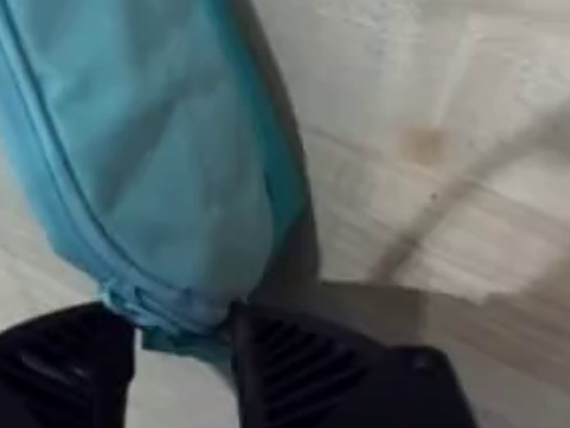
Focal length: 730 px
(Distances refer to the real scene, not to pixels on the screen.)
Euclidean the spot at pixel (219,31)–the spot at pixel (380,17): 2.0 in
straight-line distance the spot at pixel (219,183) to the spot at pixel (404,312): 3.0 in
larger camera distance the spot at pixel (219,31) or the spot at pixel (9,7): the spot at pixel (219,31)
true distance the spot at pixel (9,7) to the spot at pixel (49,157): 1.7 in
distance camera to the spot at pixel (219,183): 8.0 in
the spot at pixel (404,312) range from camera: 9.3 in
